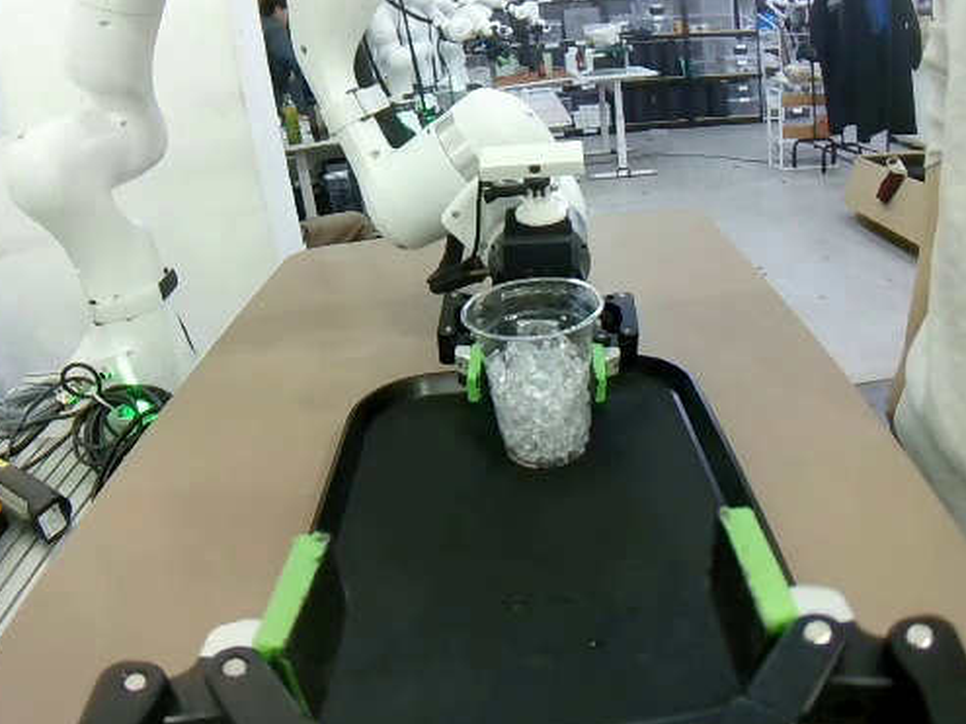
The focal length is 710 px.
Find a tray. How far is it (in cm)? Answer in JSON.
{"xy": [533, 615], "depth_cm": 32.8}
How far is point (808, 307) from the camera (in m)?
2.580
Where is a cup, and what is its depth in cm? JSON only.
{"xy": [551, 358], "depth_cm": 41.9}
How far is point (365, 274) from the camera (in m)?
0.873
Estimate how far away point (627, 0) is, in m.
5.578
